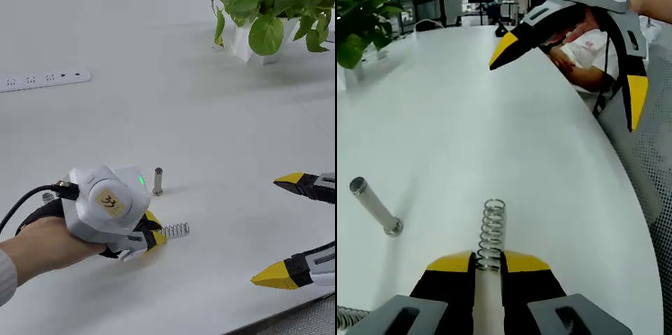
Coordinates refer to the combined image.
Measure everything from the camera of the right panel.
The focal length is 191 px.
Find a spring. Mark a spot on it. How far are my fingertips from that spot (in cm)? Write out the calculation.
Where the fingertips would meet: at (488, 259), depth ~ 11.6 cm
Spring: at (493, 225), depth ~ 13.9 cm
Ahead = object depth - fingertip depth = 13.9 - 11.6 = 2.3 cm
Right of the fingertips ~ 0.5 cm
Down from the fingertips ~ -1.8 cm
Straight-line distance = sqrt(ahead**2 + right**2 + down**2) = sqrt(2.3**2 + 0.5**2 + (-1.8)**2) = 3.0 cm
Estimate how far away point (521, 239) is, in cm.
13.4
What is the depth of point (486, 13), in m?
3.881
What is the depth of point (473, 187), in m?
0.168
